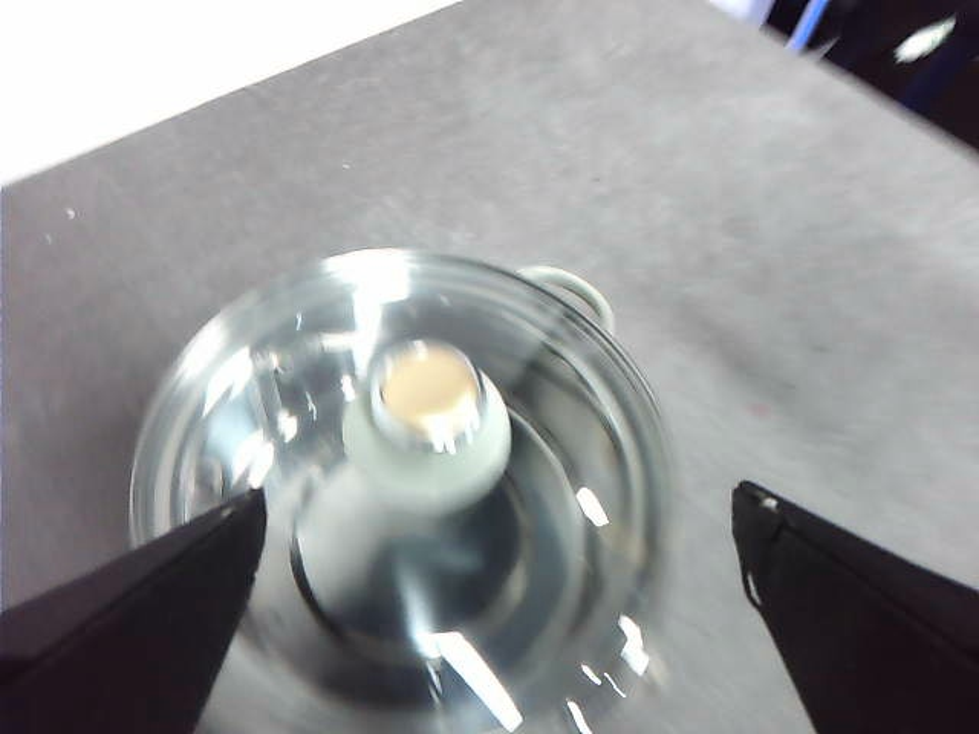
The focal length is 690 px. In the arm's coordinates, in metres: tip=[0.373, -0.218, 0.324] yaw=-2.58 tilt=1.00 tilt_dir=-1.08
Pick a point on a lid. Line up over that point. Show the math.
Lid: at (400, 490)
Where the gripper would land: (453, 720)
Offset right in the picture ≈ -0.028 m
Offset up in the picture ≈ 0.072 m
Picture right, in the arm's axes = (cos(yaw), sin(yaw)) = (cos(-2.58), sin(-2.58)) = (-0.846, -0.533)
Picture up, in the arm's axes = (-sin(yaw), cos(yaw)) = (0.533, -0.846)
Move = offset right × picture right + offset up × picture up = -0.028 × (-0.846, -0.533) + 0.072 × (0.533, -0.846) = (0.062, -0.046) m
New position = tip + move = (0.373, -0.218) + (0.062, -0.046) = (0.435, -0.264) m
Distance to move = √(0.062² + (-0.046)²) = 0.077 m
Lined up already (within 0.02 m)? 0.077 ≥ 0.02, so no
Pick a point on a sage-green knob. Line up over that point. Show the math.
Sage-green knob: at (426, 421)
Where the gripper would land: (453, 720)
Offset right in the picture ≈ -0.018 m
Offset up in the picture ≈ 0.088 m
Picture right, in the arm's axes = (cos(yaw), sin(yaw)) = (cos(-2.58), sin(-2.58)) = (-0.846, -0.533)
Picture up, in the arm's axes = (-sin(yaw), cos(yaw)) = (0.533, -0.846)
Move = offset right × picture right + offset up × picture up = -0.018 × (-0.846, -0.533) + 0.088 × (0.533, -0.846) = (0.062, -0.065) m
New position = tip + move = (0.373, -0.218) + (0.062, -0.065) = (0.435, -0.283) m
Distance to move = √(0.062² + (-0.065)²) = 0.090 m
Lined up already (within 0.02 m)? 0.090 ≥ 0.02, so no
